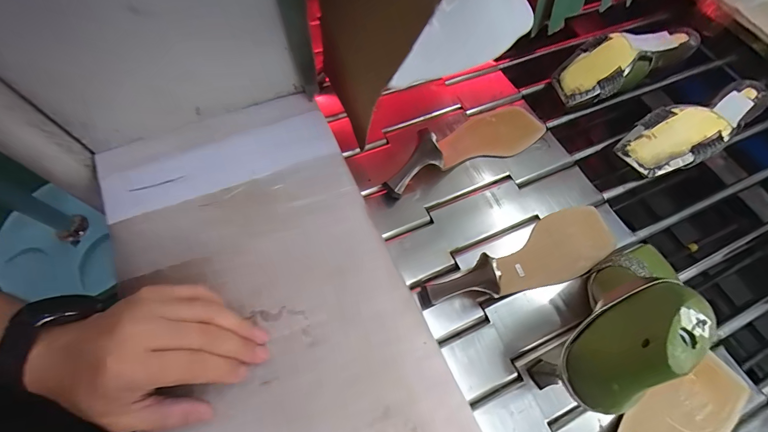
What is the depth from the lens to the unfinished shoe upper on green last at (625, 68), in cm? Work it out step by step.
Edges: (553, 85), (697, 33)
True size parallel to the image plane ≈ 22.9 cm
Size in the image = √((697 − 553)² + (85 − 33)²) = 153 px
Focal length ≈ 330 px
Depth = focal length × true size / size in the image = 330 × 22.9 / 153 = 49.4 cm
